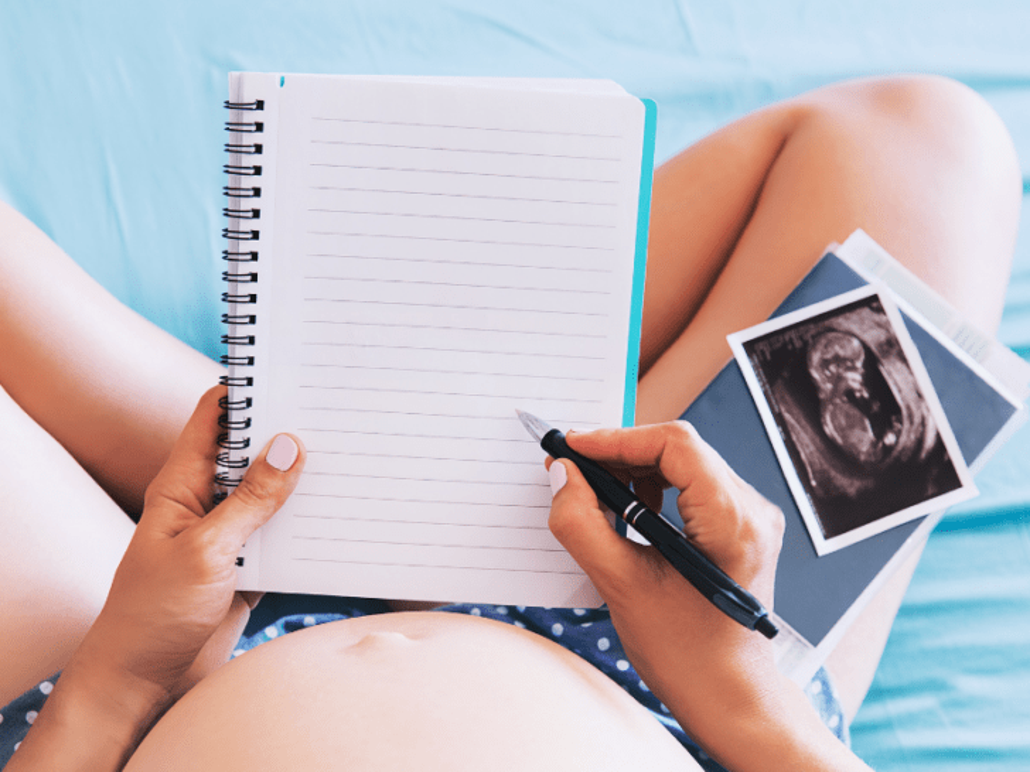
What would you say the width of the spiral notebook near 426,320 is in cm?

~15.3 cm.

Width of the black pen near 658,532 please. Answer in cm.

~0.9 cm.

What depth would a depth sensor at the camera report for the spiral notebook near 426,320 in cm?

~36.7 cm.

Determine the distance from the black pen near 658,532 to the spiral notebook near 426,320. Answer in cm.

~11.4 cm.

Need to know how long the black pen near 658,532 is before moving on. Answer in cm.

~11.6 cm.

